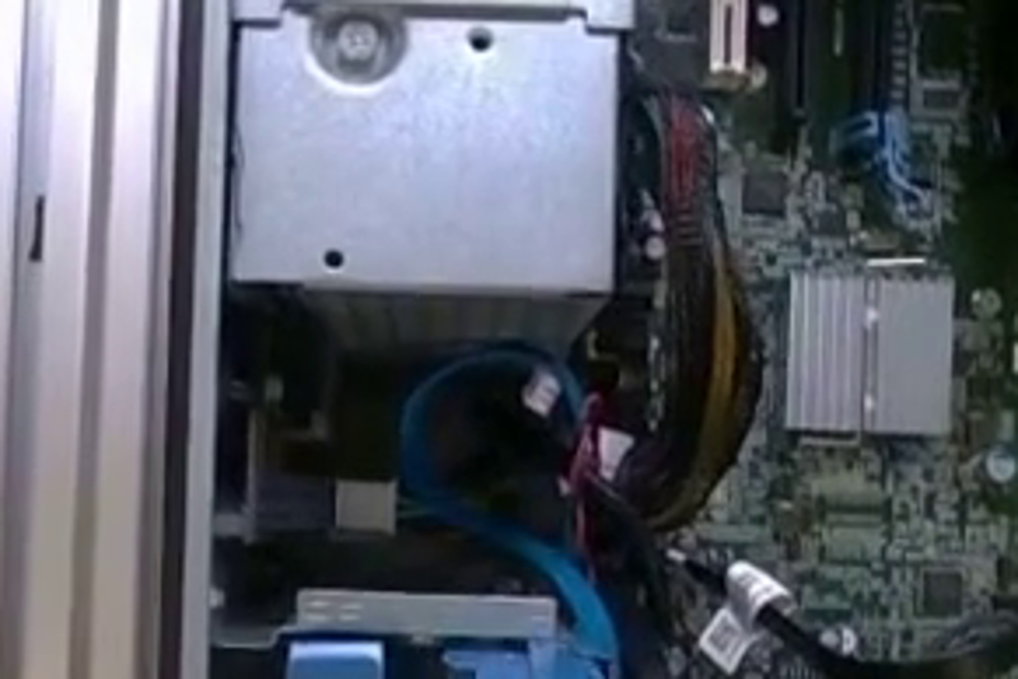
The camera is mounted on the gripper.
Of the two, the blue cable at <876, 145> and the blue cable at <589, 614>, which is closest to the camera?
the blue cable at <589, 614>
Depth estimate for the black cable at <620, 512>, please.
Looks like 29.1 cm.
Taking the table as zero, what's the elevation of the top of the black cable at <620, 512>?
Its top is 9.6 cm up.
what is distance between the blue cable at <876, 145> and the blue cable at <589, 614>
Looks like 16.6 cm.
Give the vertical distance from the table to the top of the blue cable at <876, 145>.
It reaches 3.5 cm.
